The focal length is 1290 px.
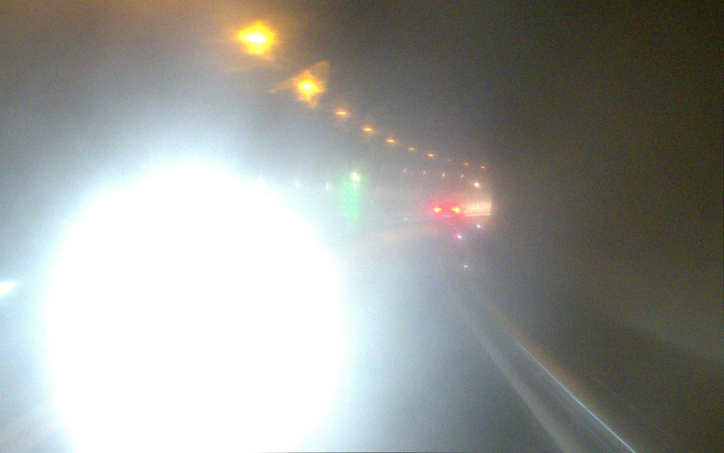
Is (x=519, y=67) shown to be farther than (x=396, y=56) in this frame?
No

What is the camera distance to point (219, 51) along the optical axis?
3010 centimetres

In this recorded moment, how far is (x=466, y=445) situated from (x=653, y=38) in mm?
6448

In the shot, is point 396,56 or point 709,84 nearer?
point 709,84

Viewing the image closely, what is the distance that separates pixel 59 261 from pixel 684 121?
18.2 metres

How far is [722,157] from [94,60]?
20283mm

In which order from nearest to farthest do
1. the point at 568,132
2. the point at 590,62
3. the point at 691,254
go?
the point at 691,254
the point at 590,62
the point at 568,132

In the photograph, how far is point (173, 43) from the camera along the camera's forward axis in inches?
1108

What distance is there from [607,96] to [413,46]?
1260 centimetres

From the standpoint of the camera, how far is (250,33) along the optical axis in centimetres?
2673

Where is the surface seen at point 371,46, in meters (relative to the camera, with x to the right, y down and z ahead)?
(0.27, -3.90, 28.95)

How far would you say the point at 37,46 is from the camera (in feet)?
81.8

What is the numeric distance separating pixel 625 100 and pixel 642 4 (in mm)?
2058

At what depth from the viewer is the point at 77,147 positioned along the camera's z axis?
29.7 metres

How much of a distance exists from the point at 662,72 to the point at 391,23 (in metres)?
12.4

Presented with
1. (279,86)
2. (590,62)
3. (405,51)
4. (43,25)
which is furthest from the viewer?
(279,86)

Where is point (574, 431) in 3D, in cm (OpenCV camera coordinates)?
(144, 139, 866)

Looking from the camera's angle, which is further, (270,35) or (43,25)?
(270,35)

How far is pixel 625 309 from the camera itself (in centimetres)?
1507

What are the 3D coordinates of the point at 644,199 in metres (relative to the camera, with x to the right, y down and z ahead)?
(3.27, -0.26, 14.83)

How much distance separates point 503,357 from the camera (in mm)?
13340

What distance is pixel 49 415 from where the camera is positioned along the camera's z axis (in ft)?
30.9

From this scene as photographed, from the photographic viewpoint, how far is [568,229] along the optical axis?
69.6 ft
